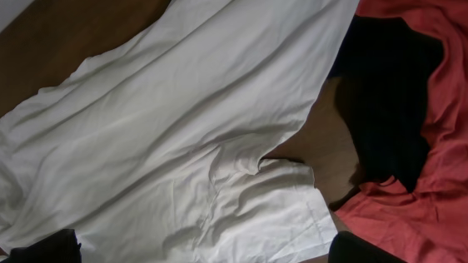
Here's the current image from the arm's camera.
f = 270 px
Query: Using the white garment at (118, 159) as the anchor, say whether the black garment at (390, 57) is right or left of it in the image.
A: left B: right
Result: B
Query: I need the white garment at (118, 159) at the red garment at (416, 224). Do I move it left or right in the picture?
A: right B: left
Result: A
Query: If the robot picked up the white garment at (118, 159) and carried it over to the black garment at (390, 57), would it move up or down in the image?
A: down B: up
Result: B
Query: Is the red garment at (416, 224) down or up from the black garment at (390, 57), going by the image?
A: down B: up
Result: A
